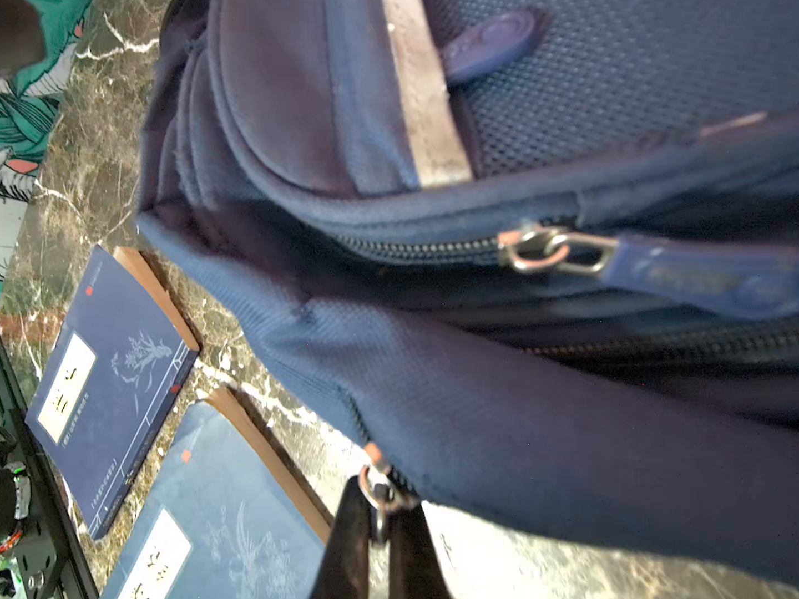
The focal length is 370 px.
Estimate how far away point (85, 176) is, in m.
0.41
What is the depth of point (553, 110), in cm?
7.3
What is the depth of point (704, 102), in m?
0.06
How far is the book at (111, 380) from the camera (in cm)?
31.4
